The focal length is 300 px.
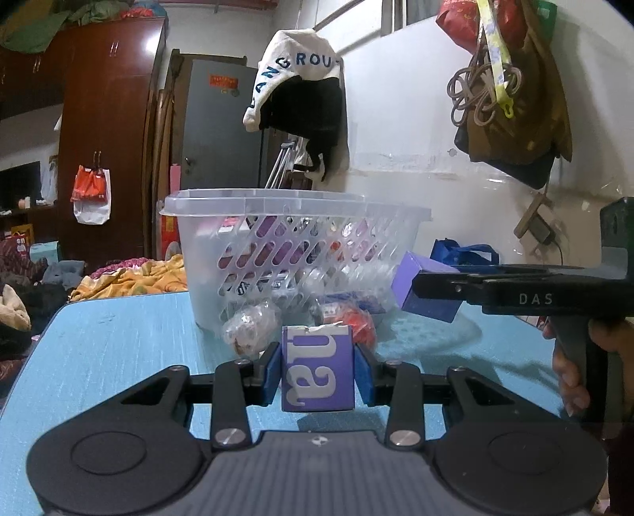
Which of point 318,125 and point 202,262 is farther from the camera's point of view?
point 318,125

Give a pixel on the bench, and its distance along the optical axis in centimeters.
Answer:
(118, 337), 23.9 centimeters

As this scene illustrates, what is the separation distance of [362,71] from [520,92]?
1034 millimetres

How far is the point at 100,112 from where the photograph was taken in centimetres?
153.0

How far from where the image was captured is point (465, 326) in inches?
12.78

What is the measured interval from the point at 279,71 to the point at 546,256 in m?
1.268

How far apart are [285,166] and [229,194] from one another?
1582mm

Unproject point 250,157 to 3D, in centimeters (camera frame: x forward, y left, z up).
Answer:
(257.1, 62.3, 117.7)

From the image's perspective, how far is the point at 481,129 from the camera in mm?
493

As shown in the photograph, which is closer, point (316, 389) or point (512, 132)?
point (316, 389)

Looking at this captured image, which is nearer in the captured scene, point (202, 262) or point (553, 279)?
point (553, 279)

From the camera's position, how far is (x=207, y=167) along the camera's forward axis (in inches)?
94.44

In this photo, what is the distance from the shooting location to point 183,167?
2297 millimetres

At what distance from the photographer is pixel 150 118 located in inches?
73.74

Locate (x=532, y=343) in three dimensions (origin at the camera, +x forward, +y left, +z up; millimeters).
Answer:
(289, -267, -76)

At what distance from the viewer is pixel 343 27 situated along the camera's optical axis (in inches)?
47.56

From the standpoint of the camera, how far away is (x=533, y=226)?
0.578m

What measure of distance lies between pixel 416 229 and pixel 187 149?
8.379 feet

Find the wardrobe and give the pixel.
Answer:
[152, 43]
